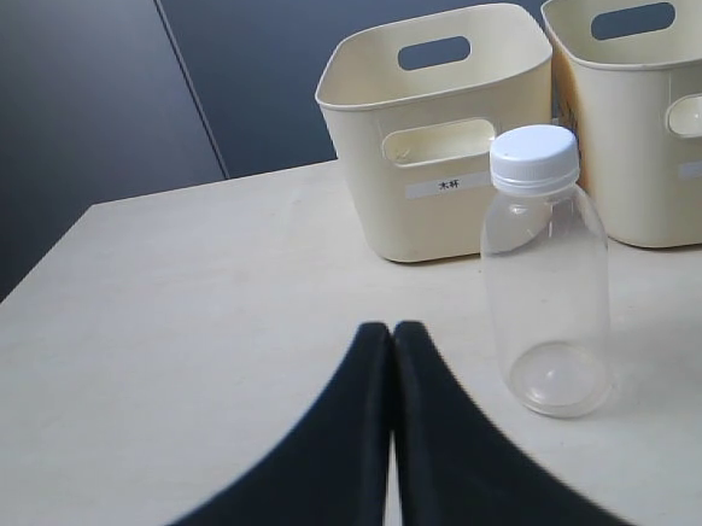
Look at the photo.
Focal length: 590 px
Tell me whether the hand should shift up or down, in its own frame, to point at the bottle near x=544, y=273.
down
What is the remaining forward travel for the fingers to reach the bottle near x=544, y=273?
about 169 millimetres
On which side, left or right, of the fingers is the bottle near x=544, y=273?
right
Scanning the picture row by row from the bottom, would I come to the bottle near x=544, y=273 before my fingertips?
no
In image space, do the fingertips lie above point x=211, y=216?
no
